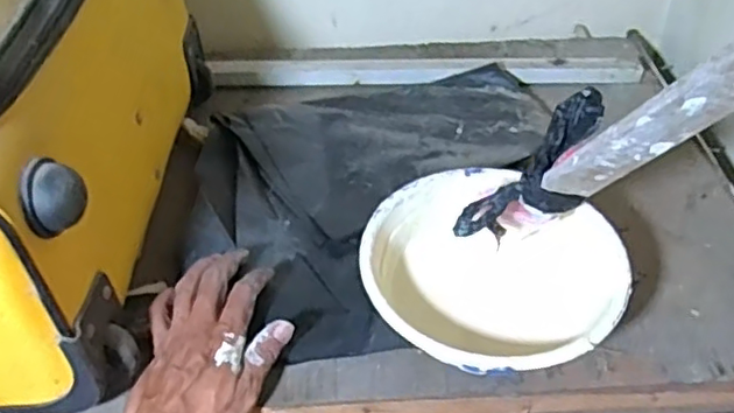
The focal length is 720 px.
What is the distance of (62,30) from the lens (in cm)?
48.5

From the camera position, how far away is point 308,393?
0.534m

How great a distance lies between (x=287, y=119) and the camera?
74.5 cm

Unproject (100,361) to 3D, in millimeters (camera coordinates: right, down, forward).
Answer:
(-177, 103, 482)

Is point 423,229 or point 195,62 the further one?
point 195,62

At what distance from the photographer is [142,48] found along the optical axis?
0.595m

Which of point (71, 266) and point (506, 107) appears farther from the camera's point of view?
point (506, 107)

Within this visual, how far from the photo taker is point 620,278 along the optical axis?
0.529m

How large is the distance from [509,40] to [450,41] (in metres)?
0.072

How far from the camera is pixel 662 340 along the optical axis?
1.837 ft

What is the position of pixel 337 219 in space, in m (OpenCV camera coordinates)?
(-0.027, 0.012, 0.655)

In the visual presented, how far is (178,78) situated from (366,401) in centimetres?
35.2

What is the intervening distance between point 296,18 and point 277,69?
9.7cm

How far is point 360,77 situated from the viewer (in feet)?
2.656

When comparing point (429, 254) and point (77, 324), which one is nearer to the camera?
point (77, 324)

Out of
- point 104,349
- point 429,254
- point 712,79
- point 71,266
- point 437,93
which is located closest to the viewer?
point 712,79

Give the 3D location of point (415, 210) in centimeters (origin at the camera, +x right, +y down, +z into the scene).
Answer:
(4.1, 0.3, 60.5)

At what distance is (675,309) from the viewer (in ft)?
1.903

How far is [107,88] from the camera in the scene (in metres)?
0.525

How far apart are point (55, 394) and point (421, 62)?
1.702 feet

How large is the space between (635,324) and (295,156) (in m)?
0.344

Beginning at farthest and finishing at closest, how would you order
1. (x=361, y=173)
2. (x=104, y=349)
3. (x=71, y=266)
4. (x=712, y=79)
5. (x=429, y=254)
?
1. (x=361, y=173)
2. (x=429, y=254)
3. (x=104, y=349)
4. (x=71, y=266)
5. (x=712, y=79)

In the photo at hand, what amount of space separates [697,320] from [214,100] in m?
0.521
